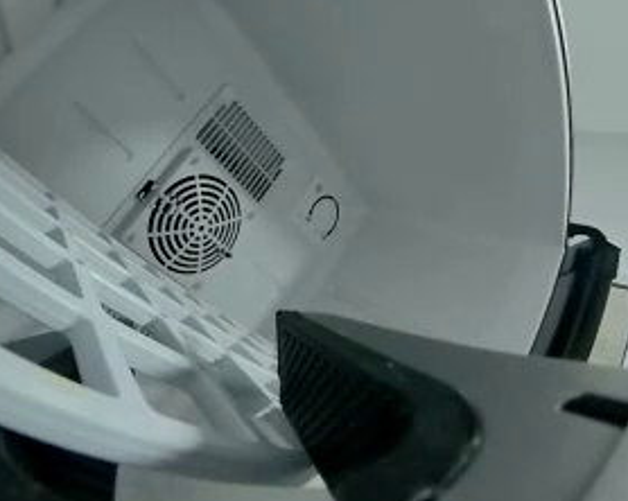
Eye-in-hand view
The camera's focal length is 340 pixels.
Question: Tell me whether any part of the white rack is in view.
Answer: Yes, it is.

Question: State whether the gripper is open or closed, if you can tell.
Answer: Can't tell; only one finger is clearly visible.

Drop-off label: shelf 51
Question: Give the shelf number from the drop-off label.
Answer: Shelf 51

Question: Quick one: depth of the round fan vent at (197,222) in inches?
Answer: 9.5 in

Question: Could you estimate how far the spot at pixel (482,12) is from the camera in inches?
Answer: 5.1 in

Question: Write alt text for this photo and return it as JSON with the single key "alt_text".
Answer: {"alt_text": "A tilted wrist-camera view into a pale compartment with a slotted vent and a round grille on its wall, a white lattice rack at the left and a black ridged gripper finger in front."}

